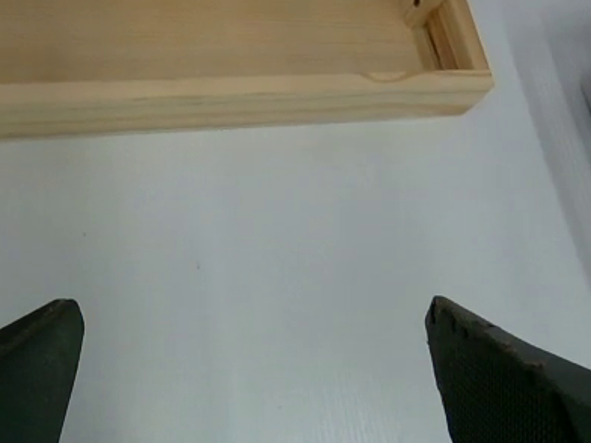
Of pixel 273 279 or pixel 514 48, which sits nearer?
pixel 273 279

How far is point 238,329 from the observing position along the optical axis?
1.404 feet

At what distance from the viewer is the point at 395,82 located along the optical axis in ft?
1.592

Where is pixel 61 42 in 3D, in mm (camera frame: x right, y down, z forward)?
(-187, -143, 458)

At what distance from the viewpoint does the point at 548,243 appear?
0.543 metres

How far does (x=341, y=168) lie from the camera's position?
0.503 meters

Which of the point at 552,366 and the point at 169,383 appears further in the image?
the point at 169,383

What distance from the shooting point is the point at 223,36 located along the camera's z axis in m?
0.507

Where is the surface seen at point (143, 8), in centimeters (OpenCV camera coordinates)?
(-12.9, -18.1, 49.3)

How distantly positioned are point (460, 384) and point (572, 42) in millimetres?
619

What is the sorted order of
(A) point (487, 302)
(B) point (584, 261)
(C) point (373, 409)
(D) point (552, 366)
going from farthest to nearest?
1. (B) point (584, 261)
2. (A) point (487, 302)
3. (C) point (373, 409)
4. (D) point (552, 366)

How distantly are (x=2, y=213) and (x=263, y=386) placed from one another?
224 millimetres

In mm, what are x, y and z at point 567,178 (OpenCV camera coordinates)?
(255, -40, 577)

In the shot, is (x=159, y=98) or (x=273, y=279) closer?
(x=159, y=98)

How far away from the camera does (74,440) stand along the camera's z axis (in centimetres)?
36.7

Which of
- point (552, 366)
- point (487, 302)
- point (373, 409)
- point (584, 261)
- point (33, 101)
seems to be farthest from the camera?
point (584, 261)

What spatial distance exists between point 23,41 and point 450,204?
14.86 inches

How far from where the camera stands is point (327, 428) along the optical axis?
1.387 feet

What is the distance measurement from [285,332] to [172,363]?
0.286 feet

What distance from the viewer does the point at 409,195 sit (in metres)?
0.515

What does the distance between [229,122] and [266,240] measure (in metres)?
0.098

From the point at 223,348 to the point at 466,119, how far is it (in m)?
0.316

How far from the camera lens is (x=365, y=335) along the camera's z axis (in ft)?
1.500
